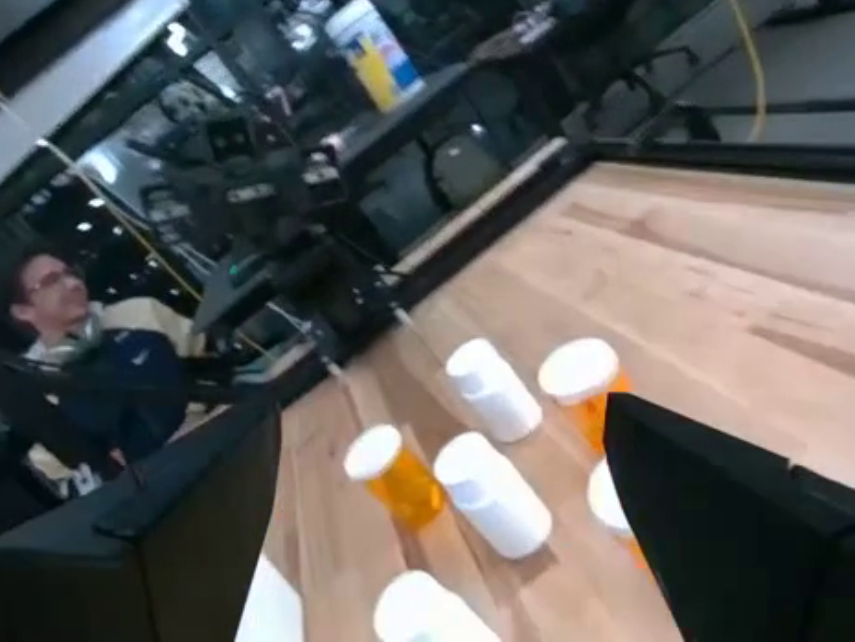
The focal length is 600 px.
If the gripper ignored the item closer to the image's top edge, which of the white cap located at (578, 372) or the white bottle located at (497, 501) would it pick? the white bottle
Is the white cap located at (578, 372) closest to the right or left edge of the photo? right
